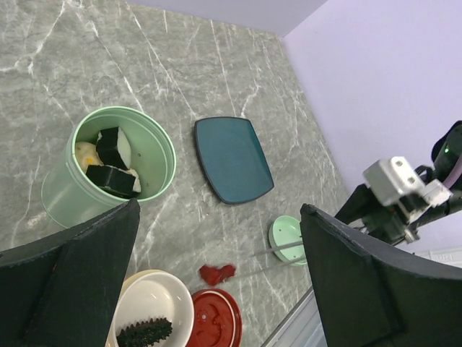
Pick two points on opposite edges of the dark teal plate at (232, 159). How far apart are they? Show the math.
Physical size ≈ 18.8 cm
Edges: (216, 117), (247, 202)
Size in pixels = √((247 − 216)² + (202 − 117)²) = 90 px
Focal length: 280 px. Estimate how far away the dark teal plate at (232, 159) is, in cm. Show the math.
Distance = focal length × physical size / size in pixels = 280 × 18.8 / 90 = 58.5 cm
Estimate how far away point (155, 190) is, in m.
0.33
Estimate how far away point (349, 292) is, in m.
0.09
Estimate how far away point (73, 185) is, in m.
0.27
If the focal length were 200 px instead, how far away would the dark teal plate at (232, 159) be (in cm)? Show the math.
Distance = focal length × physical size / size in pixels = 200 × 18.8 / 90 = 41.8 cm
